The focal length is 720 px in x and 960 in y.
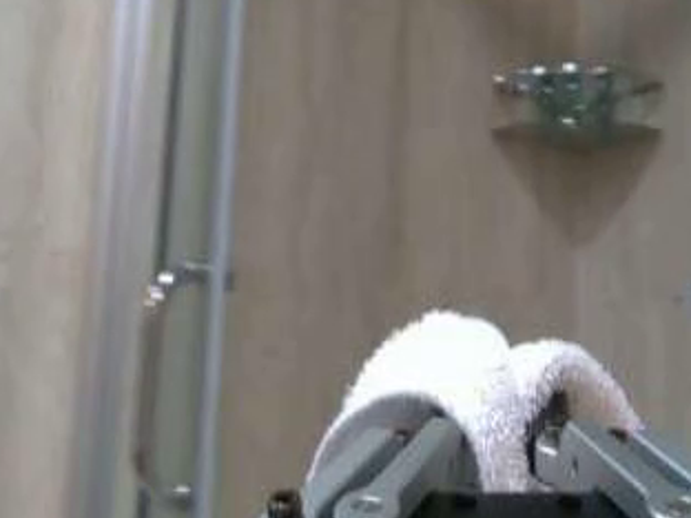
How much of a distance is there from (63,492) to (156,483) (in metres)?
0.42

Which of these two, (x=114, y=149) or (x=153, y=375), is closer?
(x=153, y=375)

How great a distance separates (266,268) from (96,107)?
28.6cm

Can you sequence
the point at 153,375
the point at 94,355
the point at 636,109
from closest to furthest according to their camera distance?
1. the point at 153,375
2. the point at 94,355
3. the point at 636,109

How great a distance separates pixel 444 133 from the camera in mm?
1246

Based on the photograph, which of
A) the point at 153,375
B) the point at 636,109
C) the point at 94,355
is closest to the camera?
the point at 153,375

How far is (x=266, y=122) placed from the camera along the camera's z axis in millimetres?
1120

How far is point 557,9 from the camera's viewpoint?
4.429 ft

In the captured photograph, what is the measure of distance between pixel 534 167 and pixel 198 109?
31.65 inches

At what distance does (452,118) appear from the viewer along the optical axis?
125.2 cm

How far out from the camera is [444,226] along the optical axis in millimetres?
1239

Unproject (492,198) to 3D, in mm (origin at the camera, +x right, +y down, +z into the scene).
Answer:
(266, -83, 1279)

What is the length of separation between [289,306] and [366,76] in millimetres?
309

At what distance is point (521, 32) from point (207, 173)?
83.9cm

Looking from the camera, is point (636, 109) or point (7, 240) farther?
point (636, 109)

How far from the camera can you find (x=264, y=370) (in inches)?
43.55

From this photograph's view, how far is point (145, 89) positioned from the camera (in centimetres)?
102.2

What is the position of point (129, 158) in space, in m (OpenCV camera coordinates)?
(-0.281, -0.103, 1.008)

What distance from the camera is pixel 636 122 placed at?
118.0cm

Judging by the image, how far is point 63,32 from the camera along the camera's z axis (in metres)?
1.02

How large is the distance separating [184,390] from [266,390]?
47.1cm

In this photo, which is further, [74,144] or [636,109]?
[636,109]

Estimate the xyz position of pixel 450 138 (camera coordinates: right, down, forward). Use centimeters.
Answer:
(18.6, -16.0, 125.2)
